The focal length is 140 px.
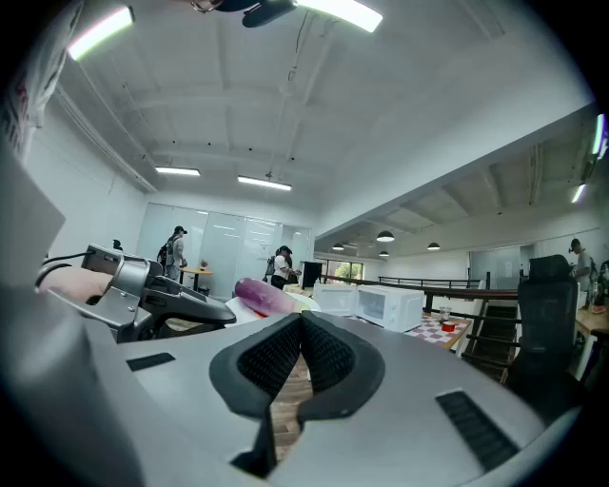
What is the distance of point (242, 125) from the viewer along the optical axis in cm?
241.5

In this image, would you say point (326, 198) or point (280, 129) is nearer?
point (280, 129)

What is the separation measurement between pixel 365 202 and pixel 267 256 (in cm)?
297.1

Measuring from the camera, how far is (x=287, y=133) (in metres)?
2.633

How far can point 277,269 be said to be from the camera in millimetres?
2773

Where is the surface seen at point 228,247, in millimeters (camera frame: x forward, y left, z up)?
(3785, 2104, -187)

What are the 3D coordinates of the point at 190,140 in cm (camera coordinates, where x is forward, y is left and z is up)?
(257.2, 279.8, 251.1)

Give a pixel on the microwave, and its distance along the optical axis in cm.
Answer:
[392, 307], 72.5 cm

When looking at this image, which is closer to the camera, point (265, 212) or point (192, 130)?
point (192, 130)

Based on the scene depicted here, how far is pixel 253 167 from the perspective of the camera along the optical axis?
11.789 feet

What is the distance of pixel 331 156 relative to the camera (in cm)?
319.3

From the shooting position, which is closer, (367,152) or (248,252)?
(367,152)

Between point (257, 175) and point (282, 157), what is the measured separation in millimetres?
1038

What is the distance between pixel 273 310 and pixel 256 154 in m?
3.972

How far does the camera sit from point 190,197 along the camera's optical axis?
11.645ft

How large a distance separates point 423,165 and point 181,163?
571.3 centimetres

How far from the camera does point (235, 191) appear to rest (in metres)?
3.961

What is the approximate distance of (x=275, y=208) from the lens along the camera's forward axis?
4305 mm
